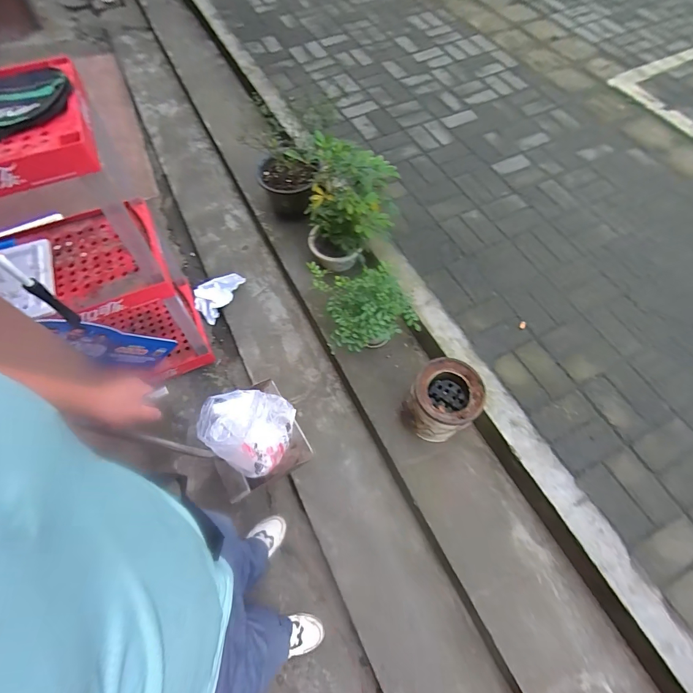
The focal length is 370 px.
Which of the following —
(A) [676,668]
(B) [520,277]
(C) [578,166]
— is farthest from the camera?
(C) [578,166]

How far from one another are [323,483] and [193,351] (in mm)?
669

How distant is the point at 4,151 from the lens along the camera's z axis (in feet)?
2.172

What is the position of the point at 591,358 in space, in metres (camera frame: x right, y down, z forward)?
(0.715, 0.037, 1.098)

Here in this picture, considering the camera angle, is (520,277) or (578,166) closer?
(520,277)

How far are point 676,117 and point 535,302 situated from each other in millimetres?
959

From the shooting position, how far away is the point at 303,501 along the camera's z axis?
4.029ft

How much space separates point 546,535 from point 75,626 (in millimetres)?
1112

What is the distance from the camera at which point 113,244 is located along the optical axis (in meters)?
1.093

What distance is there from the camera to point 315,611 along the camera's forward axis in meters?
1.098

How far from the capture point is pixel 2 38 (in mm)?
1616

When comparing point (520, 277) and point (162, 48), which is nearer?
point (520, 277)

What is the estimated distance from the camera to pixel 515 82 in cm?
184.6

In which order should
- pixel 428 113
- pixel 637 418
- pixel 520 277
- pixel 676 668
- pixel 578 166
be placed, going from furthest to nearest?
pixel 428 113, pixel 578 166, pixel 520 277, pixel 637 418, pixel 676 668

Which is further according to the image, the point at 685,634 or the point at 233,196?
the point at 233,196

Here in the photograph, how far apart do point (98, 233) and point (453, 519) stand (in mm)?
1366

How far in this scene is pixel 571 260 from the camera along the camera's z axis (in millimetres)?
1229

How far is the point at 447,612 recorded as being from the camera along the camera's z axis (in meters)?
1.054

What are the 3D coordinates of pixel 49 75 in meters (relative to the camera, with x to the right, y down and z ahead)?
(-0.594, -0.542, 0.724)

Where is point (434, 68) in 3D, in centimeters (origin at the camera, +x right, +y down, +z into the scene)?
(46.8, -148.4, 198.7)

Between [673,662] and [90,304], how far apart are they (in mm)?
1608

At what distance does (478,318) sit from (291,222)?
884 millimetres

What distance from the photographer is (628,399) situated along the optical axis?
1.043m
